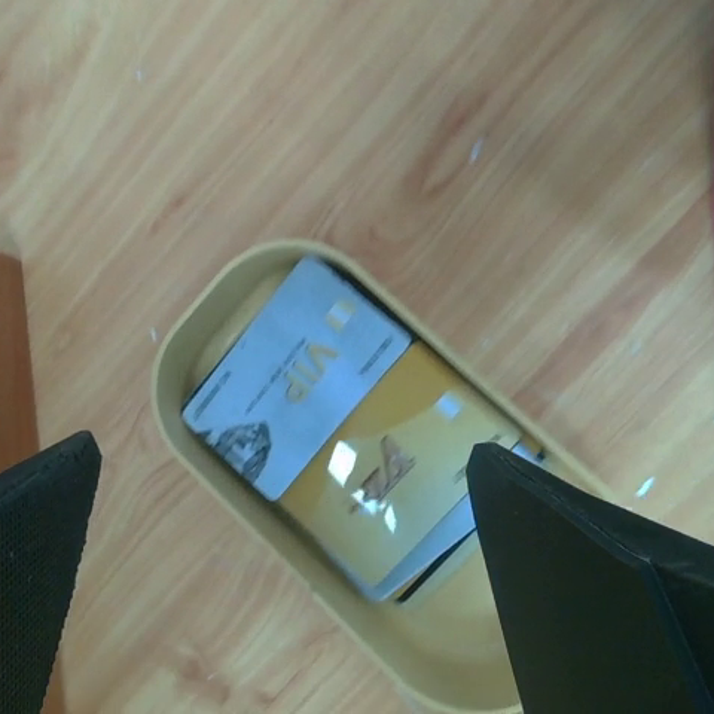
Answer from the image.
<question>Edge to edge, how wide is the gold card @ column 383, row 484 in meters?</question>
<answer>0.053</answer>
<question>Estimate how far from the lens the gold card @ column 383, row 484 is. (in meters)</question>
<answer>0.254</answer>
<question>Give the depth of the oval tan tray relative to the camera. (in meters)</question>
<answer>0.262</answer>
<question>I need the length of the gold card @ column 383, row 484. (in meters)</question>
<answer>0.087</answer>
<question>If you measured straight from the oval tan tray @ column 430, row 638 to the gold card @ column 383, row 484 with a ruler, what would you get in meters?</question>
<answer>0.069</answer>
